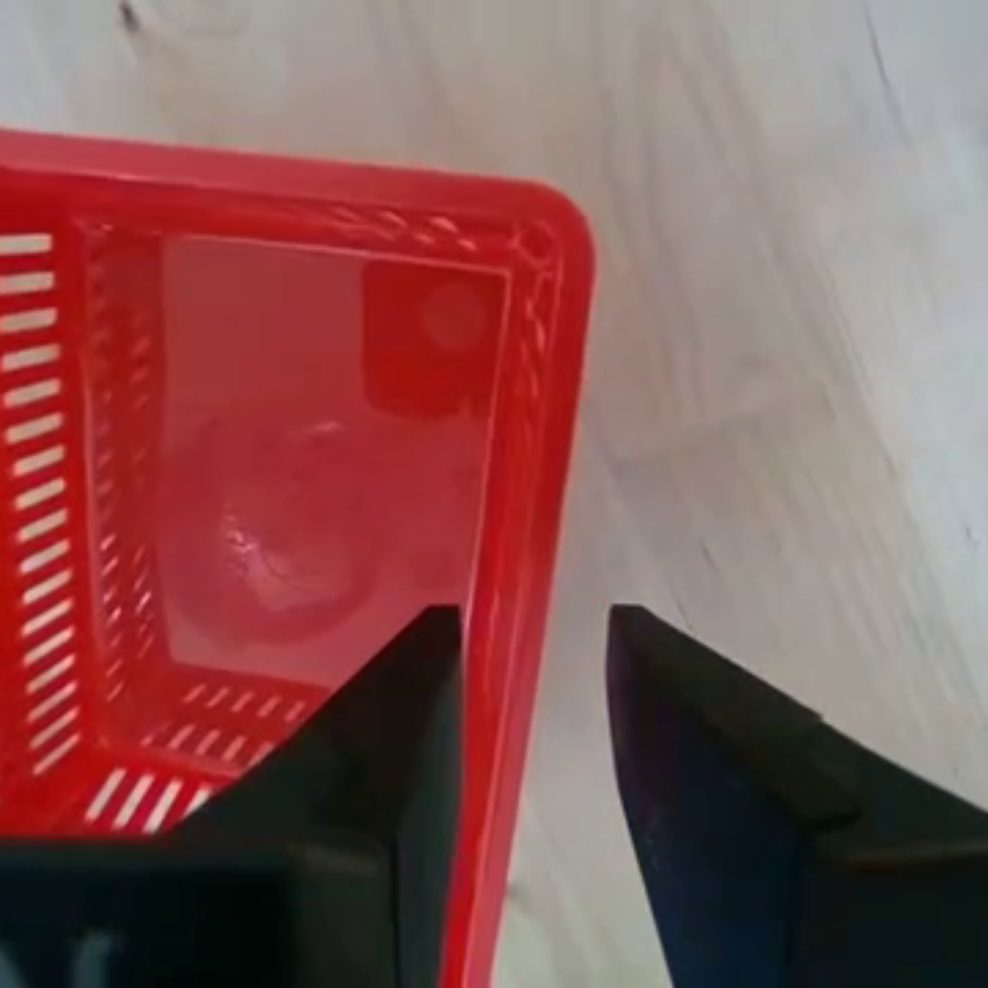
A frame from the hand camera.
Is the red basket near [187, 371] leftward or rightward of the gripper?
left

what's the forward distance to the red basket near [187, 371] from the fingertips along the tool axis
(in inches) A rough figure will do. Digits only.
3

